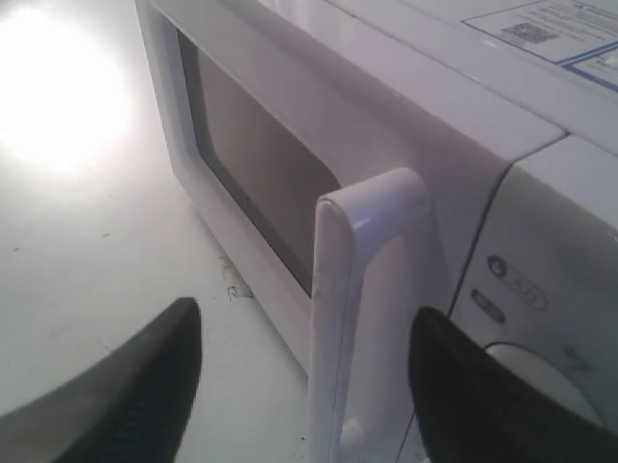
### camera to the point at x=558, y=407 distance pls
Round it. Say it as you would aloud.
Three inches.

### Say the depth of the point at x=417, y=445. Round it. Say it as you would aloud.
Seven inches.

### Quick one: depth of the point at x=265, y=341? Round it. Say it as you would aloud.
Fourteen inches.

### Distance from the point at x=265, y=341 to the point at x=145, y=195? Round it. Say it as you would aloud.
Eight inches.

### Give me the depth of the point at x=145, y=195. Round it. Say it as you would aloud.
Nineteen inches.

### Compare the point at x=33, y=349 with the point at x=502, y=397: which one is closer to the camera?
The point at x=502, y=397.

